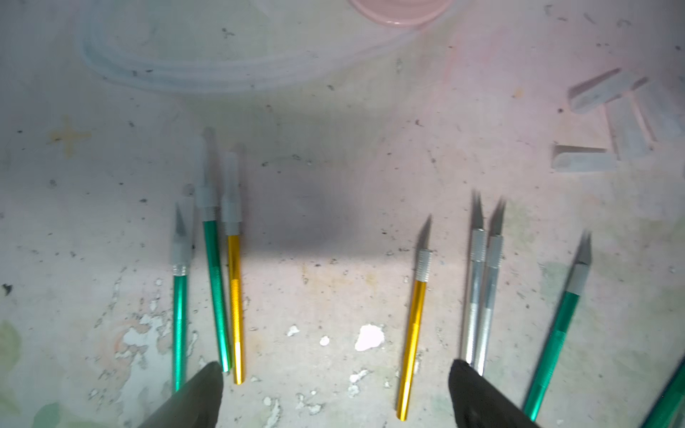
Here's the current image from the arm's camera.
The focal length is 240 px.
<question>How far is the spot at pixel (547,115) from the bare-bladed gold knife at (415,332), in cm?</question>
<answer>Around 16.6 centimeters</answer>
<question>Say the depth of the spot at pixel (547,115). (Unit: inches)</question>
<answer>Around 6.4 inches</answer>
